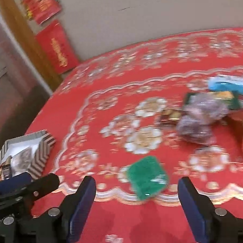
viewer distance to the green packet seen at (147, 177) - 19.6 centimetres
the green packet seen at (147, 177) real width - 4.6 centimetres
